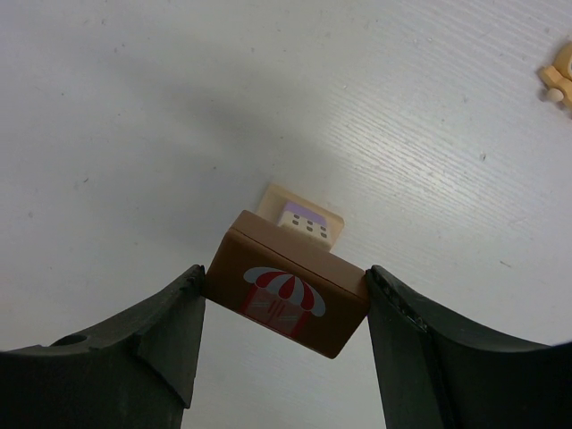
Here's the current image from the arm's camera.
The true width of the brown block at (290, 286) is 0.036 m.
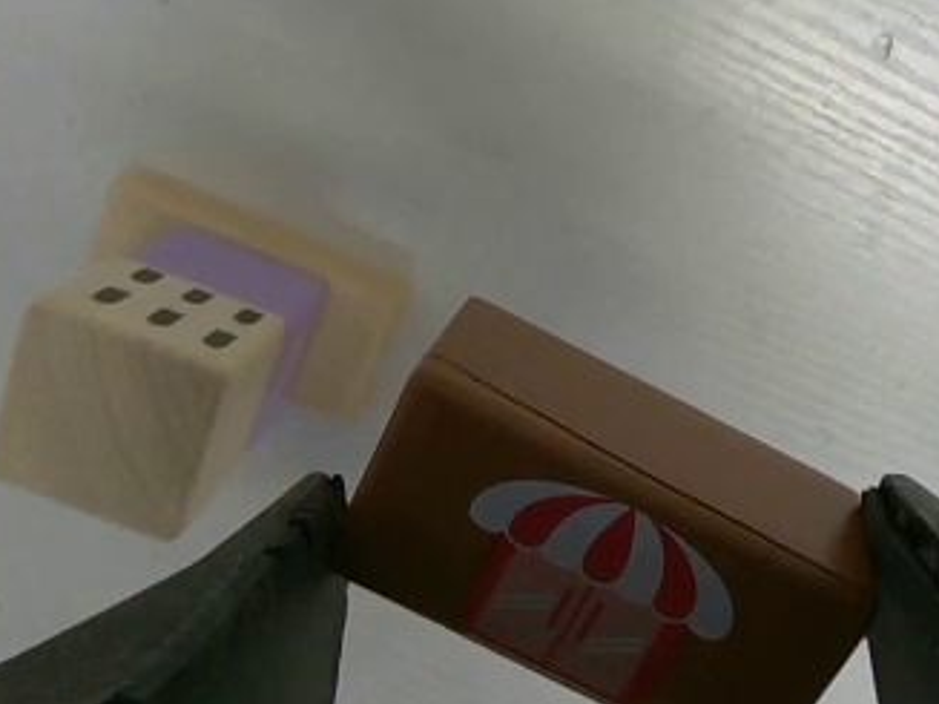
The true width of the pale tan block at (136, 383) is 0.035 m.
